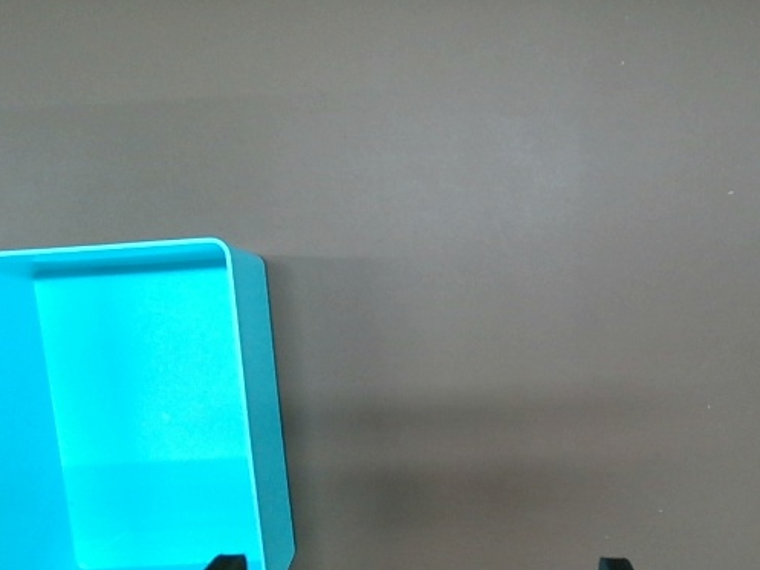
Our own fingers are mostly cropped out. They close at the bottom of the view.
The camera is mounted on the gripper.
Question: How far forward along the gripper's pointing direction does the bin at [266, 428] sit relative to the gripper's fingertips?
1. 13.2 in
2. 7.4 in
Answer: 1

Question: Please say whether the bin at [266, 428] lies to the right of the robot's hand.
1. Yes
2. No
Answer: 2

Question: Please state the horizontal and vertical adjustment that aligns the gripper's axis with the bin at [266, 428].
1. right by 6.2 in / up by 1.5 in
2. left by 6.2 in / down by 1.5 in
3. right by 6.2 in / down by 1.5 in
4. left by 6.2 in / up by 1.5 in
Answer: 2

